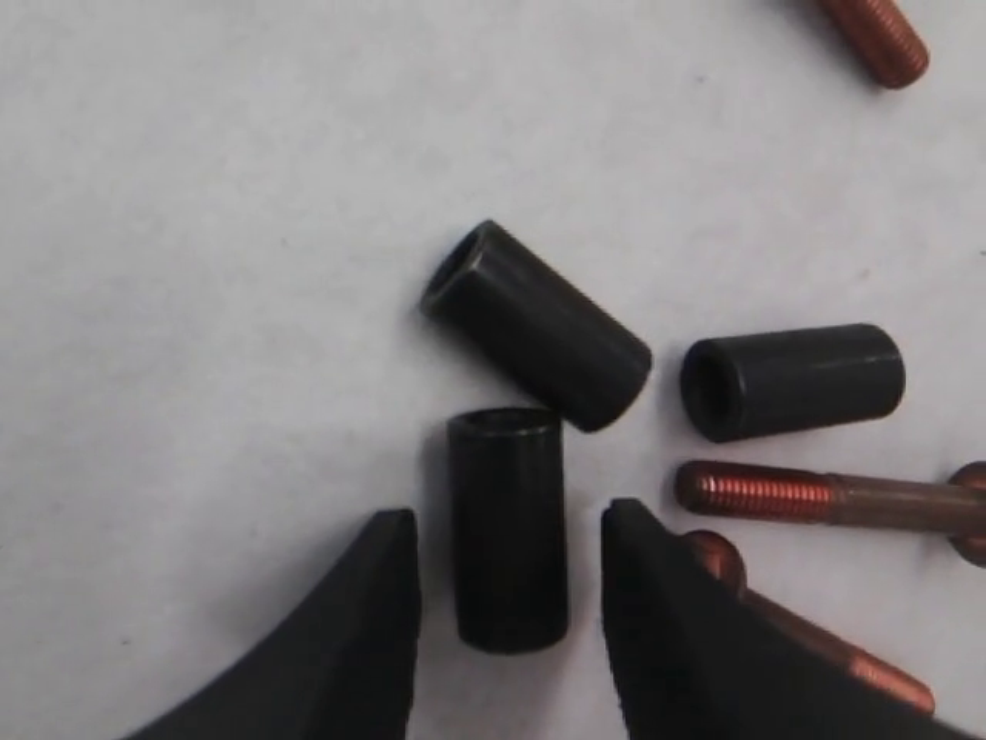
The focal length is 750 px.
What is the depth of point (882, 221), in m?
0.14
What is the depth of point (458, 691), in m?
0.12
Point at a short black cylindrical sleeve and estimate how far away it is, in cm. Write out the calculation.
Location: (507, 532)
Endpoints: (503, 408), (512, 653)
Size in the image = √((512 − 503)² + (653 − 408)²) = 245 px
Real size ≈ 3.5 cm
Depth = focal length × real size ÷ size in the image = 750 × 3.5 ÷ 245 = 10.7 cm
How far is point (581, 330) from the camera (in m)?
0.11
